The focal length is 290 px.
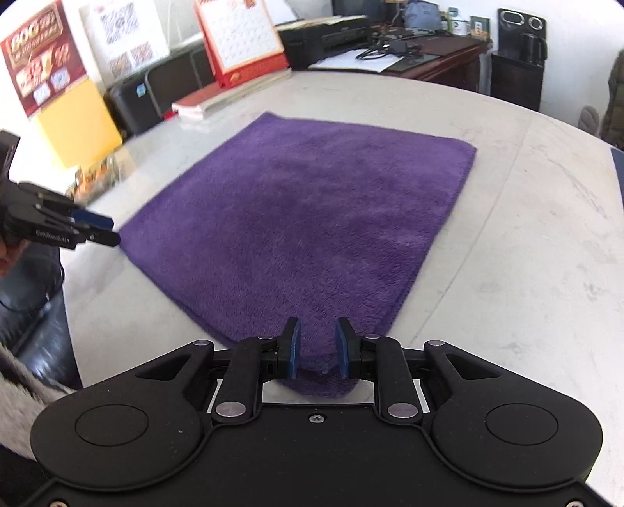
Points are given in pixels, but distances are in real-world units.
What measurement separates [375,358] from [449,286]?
0.126 m

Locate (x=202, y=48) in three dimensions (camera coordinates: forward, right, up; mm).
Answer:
(589, -303, 552)

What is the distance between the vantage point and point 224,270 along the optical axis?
230 mm

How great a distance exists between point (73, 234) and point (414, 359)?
12.06 inches

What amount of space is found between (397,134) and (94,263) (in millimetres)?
417

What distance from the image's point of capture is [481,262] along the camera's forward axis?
0.631 feet

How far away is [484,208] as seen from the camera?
227 mm

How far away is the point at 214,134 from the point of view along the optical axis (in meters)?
0.462

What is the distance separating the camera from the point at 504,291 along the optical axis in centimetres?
17.2

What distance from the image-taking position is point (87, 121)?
509 mm

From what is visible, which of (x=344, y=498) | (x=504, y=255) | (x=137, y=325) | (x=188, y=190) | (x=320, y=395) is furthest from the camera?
(x=188, y=190)

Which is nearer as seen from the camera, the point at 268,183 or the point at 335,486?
the point at 335,486

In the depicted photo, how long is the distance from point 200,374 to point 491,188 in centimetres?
28.1

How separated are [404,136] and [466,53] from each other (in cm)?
101.7

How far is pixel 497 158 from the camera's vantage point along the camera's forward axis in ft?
0.891

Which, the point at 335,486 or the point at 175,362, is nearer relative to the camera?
the point at 335,486

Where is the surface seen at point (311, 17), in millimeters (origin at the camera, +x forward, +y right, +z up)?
(1000, -22, 1087)

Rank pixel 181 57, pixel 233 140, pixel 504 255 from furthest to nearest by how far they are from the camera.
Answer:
1. pixel 181 57
2. pixel 233 140
3. pixel 504 255

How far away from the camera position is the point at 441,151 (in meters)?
0.285

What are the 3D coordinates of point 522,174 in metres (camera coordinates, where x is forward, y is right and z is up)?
(0.247, 0.220, 0.087)

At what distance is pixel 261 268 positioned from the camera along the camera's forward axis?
224mm

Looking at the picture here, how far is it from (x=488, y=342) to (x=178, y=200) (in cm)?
34.7

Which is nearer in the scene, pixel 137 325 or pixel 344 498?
pixel 344 498
